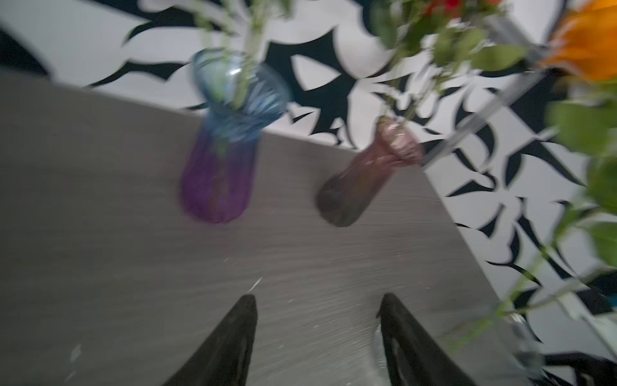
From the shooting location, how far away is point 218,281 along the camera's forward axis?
310 mm

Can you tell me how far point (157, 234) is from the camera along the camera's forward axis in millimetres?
307

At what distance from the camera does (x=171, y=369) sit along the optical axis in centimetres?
24.1

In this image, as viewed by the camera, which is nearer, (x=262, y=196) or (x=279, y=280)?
(x=279, y=280)

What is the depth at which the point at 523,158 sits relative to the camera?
646 millimetres

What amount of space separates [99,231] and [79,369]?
14.0 cm

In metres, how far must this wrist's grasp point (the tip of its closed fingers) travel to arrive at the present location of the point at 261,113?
0.195

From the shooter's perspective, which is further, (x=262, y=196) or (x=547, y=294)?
(x=547, y=294)

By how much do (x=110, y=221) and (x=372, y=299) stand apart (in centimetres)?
43.9

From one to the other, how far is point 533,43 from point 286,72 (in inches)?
27.05

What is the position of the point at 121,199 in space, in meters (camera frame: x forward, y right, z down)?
(0.310, -0.280, 0.018)

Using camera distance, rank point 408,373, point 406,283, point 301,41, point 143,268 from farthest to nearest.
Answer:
1. point 406,283
2. point 301,41
3. point 143,268
4. point 408,373

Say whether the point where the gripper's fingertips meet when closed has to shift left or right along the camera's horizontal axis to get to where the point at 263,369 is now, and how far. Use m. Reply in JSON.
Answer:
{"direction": "left", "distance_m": 0.067}

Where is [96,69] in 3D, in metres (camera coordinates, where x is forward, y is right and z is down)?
(0.379, -0.386, -0.191)

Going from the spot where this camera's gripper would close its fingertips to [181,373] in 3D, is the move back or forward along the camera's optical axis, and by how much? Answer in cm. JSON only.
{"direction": "back", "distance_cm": 3.8}

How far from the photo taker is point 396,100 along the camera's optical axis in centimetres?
62.5

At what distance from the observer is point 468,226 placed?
75.7 cm

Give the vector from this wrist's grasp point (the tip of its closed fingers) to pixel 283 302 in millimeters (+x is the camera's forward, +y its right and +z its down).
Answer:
(242, -48, 120)

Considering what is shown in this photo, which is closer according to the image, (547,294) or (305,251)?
(305,251)

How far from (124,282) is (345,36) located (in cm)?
53.5

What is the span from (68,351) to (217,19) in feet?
1.512

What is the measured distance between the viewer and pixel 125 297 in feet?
0.838

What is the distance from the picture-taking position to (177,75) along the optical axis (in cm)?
42.2

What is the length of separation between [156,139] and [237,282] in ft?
0.939

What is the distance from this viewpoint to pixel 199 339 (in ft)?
0.870

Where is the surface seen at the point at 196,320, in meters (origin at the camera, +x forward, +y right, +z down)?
(0.275, -0.151, 0.161)

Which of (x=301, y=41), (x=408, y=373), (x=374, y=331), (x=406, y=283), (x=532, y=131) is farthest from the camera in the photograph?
(x=532, y=131)
